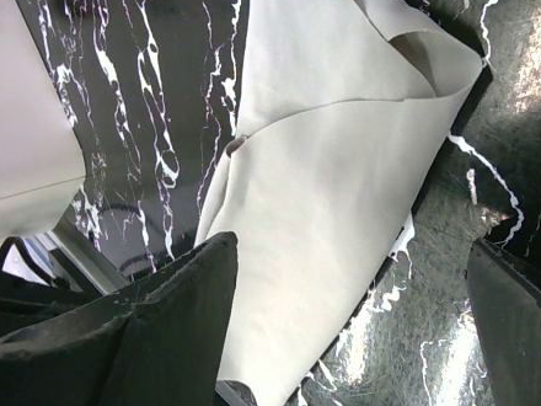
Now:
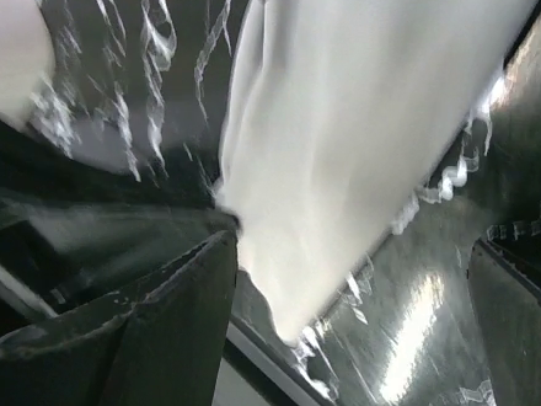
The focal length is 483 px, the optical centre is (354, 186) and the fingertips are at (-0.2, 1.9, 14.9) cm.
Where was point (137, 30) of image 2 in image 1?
[149, 155]
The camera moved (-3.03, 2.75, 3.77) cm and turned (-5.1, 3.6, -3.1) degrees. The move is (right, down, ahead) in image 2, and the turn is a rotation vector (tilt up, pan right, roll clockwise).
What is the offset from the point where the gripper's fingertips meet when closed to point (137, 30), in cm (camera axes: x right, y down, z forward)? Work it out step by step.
Same point in image 1: (149, 155)
Lens distortion: small
Without the rotation = (149, 155) rotated by (5.1, -3.6, 3.1) degrees = (113, 98)
Parallax in y = 98 - 30 = 68 px
Pixels from centre = 98 - 186 = -88 px
Depth = (focal length × move down - pixels from centre × move ahead) / parallax = (483 × 2.75 - (-88) × 3.77) / 68 = (1328.25 - (-331.76)) / 68 = 1660.01 / 68 = 24.4 cm
Right of the camera ≈ -11.1 cm
Down from the camera ≈ -8.0 cm
From the fingertips = (right, down, depth) - fingertips = (-11.1, -8.0, 24.4) - (-0.2, 1.9, 14.9) = (-10.9, -9.9, 9.5) cm
Between the fingers? no
